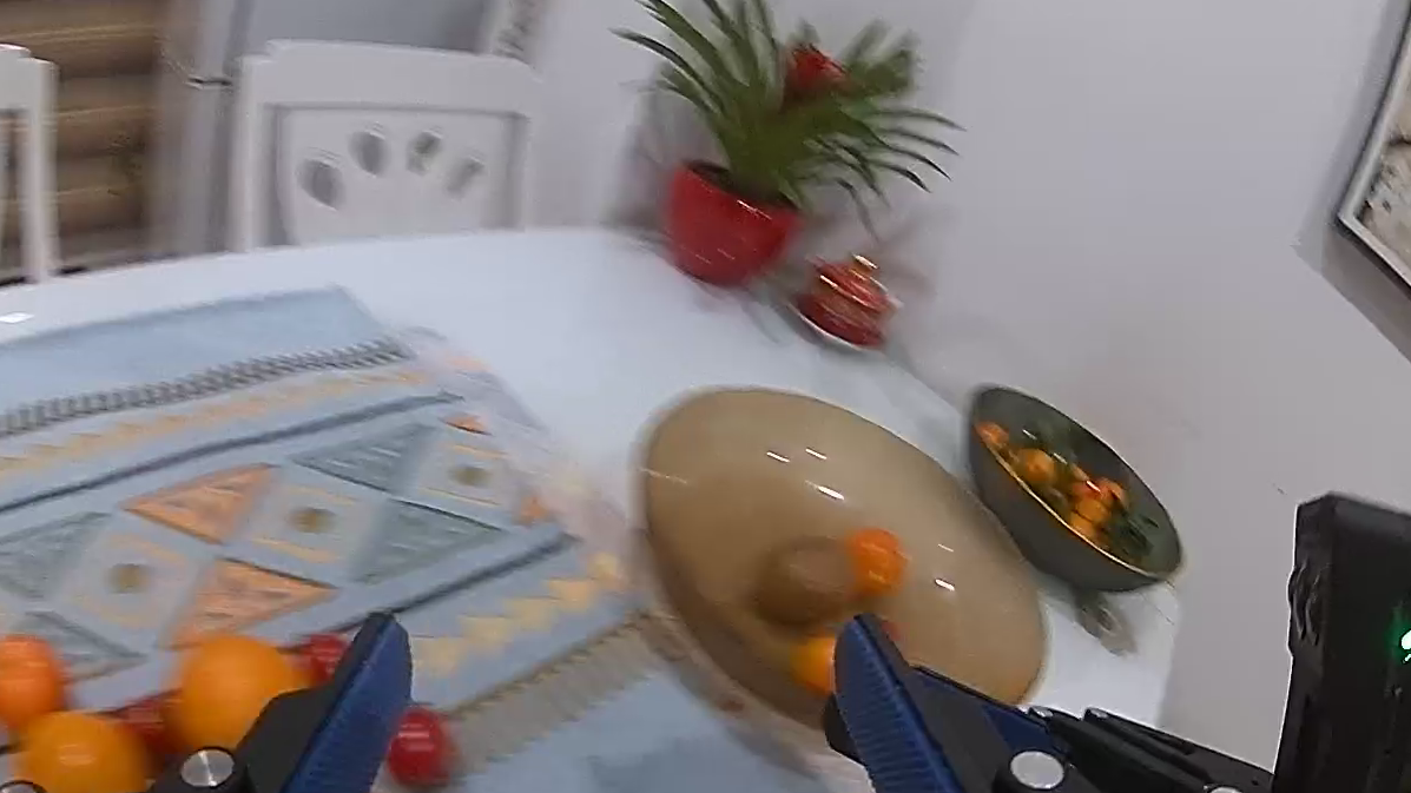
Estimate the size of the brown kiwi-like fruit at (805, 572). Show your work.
Real size: about 5.2 cm
Opposite edges: (805, 537), (805, 627)
Apparent size = 627 - 537 = 90 px
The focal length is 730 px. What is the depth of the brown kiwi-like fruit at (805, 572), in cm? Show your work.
Depth = focal length * real size / apparent size = 730 * 5.2 / 90 = 42.2 cm
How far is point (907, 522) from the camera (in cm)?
48.9
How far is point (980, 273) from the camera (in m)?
0.738
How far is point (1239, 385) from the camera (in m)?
0.548
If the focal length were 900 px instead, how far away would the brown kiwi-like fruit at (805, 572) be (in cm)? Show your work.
Depth = focal length * real size / apparent size = 900 * 5.2 / 90 = 52.0 cm
